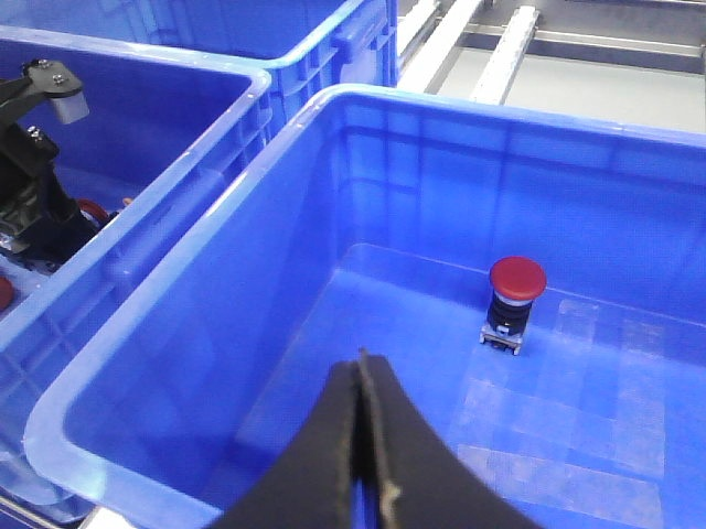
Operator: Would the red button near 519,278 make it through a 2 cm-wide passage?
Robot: no
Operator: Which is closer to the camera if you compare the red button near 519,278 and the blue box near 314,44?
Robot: the red button
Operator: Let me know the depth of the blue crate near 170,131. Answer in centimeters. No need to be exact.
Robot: 52 cm
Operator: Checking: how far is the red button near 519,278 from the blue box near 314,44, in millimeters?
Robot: 274 mm
